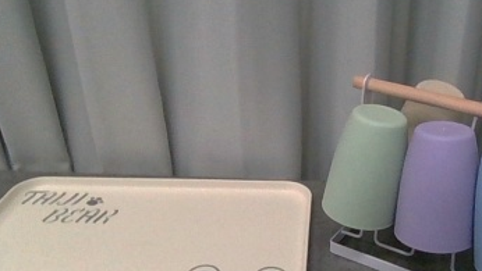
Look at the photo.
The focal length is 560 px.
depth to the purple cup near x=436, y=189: 19.1 inches
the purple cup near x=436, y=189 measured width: 2.6 inches
